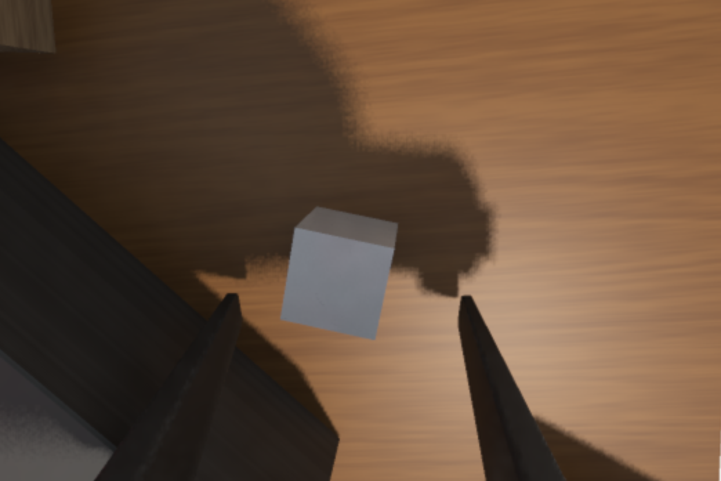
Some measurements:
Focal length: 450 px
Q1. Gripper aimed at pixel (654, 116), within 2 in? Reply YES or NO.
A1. NO

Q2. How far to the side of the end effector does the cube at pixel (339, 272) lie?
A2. 0.1 in to the left

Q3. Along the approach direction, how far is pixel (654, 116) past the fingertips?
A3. 1.0 in

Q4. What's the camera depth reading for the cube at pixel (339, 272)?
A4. 5.2 in

